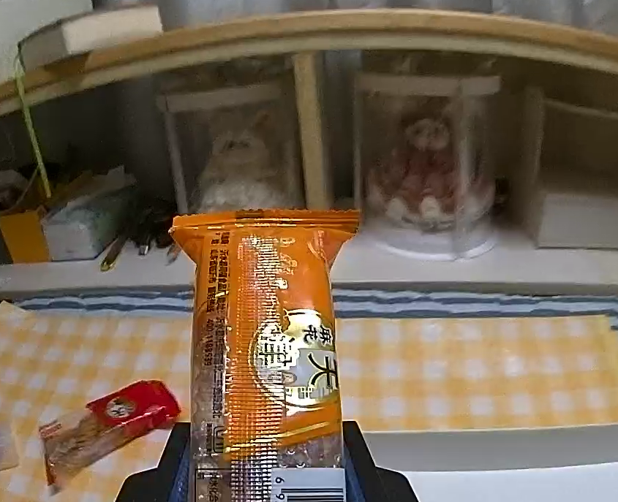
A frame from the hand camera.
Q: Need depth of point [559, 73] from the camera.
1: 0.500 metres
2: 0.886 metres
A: 1
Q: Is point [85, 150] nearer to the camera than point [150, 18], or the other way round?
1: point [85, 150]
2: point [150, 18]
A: 2
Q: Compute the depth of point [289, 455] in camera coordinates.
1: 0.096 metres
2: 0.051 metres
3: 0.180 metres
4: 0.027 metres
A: 1
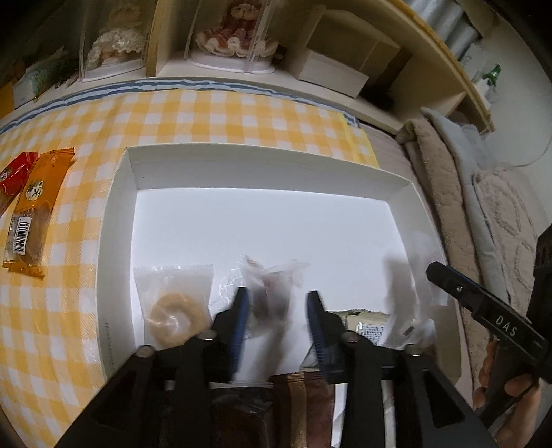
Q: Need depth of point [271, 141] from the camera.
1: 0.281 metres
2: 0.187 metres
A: 2
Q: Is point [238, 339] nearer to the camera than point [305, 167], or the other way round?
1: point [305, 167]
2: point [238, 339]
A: 2
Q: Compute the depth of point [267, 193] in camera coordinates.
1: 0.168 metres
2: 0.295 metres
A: 1
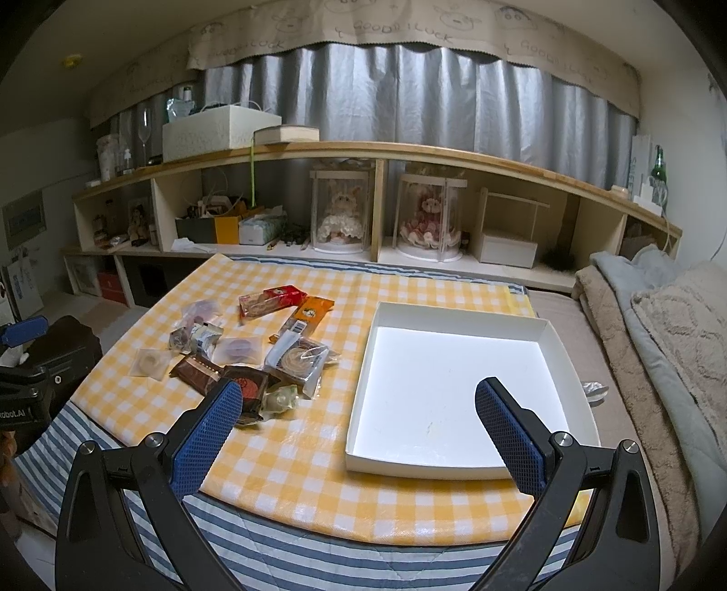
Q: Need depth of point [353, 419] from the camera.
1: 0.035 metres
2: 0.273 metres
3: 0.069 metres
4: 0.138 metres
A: 2
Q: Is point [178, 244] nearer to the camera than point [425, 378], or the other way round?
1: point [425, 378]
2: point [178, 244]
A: 1
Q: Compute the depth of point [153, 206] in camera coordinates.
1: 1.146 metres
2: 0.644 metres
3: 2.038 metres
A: 2
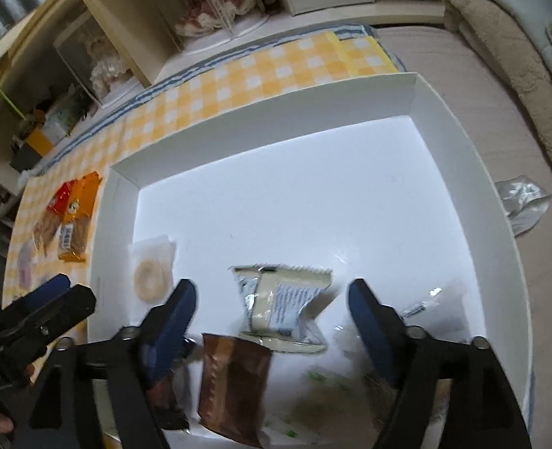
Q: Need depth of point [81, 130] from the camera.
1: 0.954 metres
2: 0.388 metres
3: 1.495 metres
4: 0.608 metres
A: 2
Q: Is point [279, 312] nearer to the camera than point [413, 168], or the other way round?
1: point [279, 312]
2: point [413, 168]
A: 1
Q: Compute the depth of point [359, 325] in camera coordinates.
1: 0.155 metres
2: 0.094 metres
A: 2
